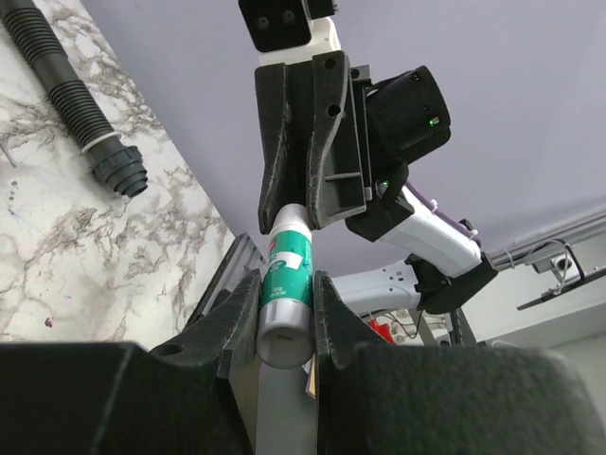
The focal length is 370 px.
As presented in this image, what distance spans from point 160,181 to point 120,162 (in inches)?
6.54

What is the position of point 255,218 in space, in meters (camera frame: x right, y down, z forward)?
(-0.117, -0.031, 0.850)

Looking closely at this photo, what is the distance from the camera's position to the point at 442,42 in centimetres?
65.4

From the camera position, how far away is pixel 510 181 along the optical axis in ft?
2.490

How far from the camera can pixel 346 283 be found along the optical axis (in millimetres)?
562

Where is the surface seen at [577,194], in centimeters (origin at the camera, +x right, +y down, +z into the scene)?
(56.1, -7.7, 76.0)

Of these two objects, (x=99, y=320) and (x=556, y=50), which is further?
(x=556, y=50)

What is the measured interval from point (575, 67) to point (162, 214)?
765mm

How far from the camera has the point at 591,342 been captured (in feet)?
8.814

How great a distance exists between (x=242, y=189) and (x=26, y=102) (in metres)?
0.420

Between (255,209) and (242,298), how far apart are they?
0.738 m

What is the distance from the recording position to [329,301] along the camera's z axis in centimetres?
10.7

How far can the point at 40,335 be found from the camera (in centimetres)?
35.8

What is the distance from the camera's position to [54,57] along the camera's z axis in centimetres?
47.8

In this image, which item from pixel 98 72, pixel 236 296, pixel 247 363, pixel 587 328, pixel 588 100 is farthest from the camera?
pixel 587 328

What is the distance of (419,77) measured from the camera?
11.60 inches

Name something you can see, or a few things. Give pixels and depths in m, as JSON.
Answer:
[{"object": "hose", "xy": [71, 90], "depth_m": 0.483}]

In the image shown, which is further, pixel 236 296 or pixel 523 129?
pixel 523 129
